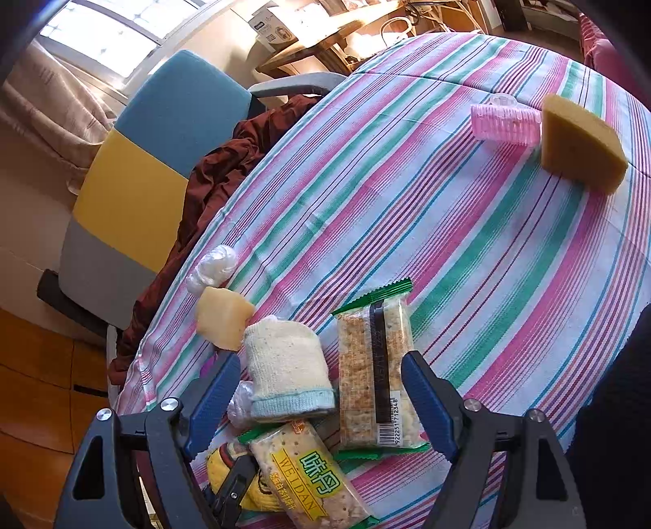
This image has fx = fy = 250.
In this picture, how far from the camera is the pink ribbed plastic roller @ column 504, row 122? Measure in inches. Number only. 5.0
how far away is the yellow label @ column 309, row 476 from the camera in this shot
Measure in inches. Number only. 5.0
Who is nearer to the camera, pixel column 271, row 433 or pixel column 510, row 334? pixel column 510, row 334
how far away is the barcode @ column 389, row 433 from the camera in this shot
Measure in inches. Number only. 4.7
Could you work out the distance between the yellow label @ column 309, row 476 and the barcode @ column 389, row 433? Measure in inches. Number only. 2.4
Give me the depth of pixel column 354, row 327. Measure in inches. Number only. 6.3
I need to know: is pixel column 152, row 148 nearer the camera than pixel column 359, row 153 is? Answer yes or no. No.
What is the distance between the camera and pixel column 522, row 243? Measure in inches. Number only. 4.9
